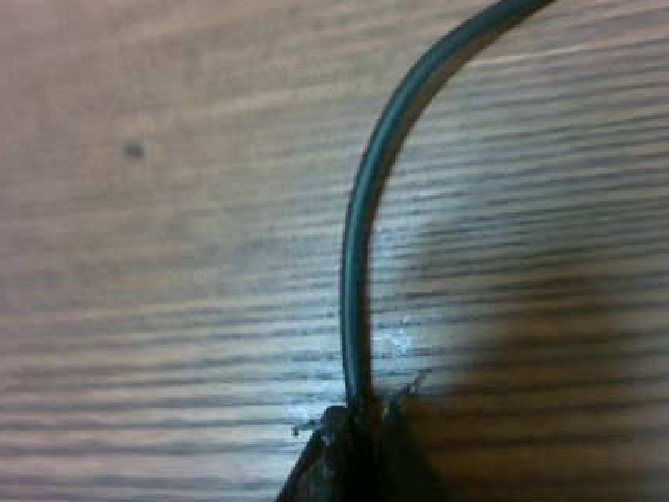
camera-to-point (401, 430) distance: 8.0 cm
direct distance point (44, 369)–point (356, 156): 8.7 cm
point (282, 170) / point (74, 397) distance: 7.0 cm
depth at point (282, 170): 11.5 cm
